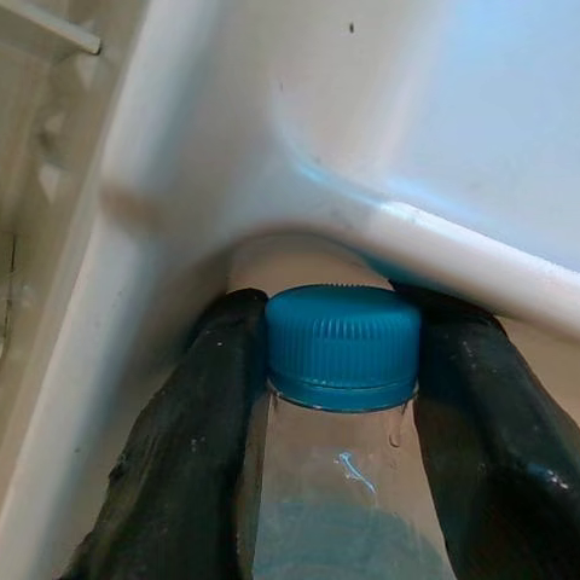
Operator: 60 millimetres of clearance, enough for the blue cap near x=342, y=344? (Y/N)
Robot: Y
